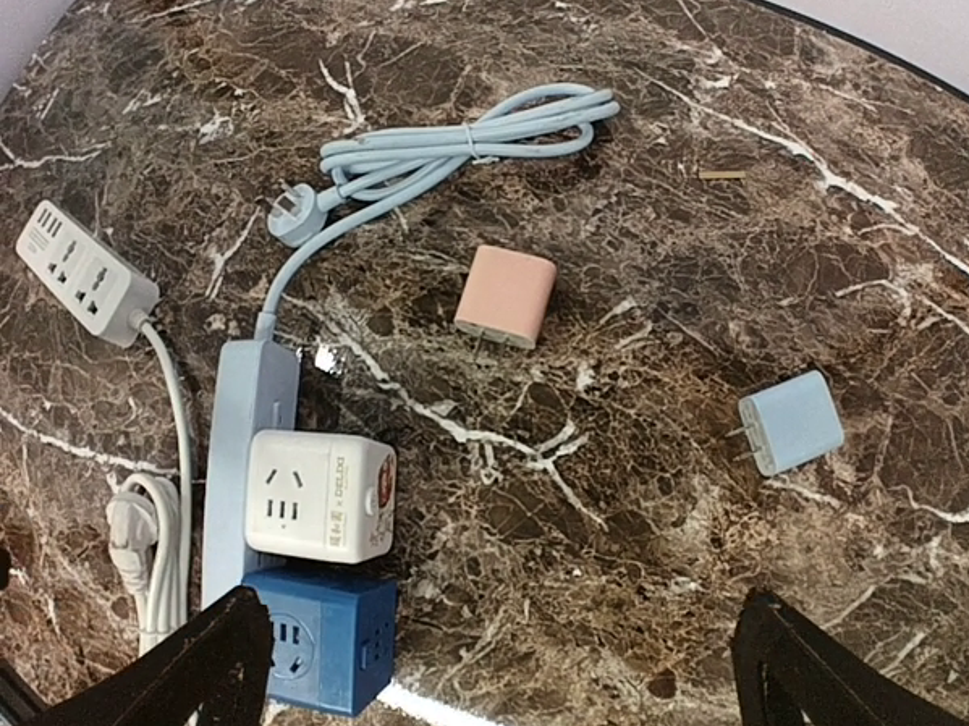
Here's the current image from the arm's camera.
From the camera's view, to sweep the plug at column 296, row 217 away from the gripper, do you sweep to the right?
no
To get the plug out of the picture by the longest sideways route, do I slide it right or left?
right
